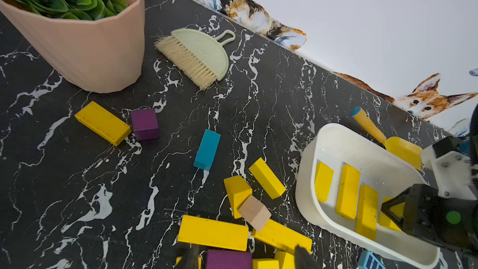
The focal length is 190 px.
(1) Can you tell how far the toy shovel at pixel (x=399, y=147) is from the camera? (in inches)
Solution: 17.5 in
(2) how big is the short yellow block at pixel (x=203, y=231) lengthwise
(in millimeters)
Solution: 88 mm
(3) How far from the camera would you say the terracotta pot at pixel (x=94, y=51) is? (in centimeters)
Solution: 20.4 cm
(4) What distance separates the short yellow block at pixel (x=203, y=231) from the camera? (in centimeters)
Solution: 24.4 cm
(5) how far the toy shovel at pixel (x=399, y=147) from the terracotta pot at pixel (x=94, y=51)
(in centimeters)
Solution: 57.6 cm
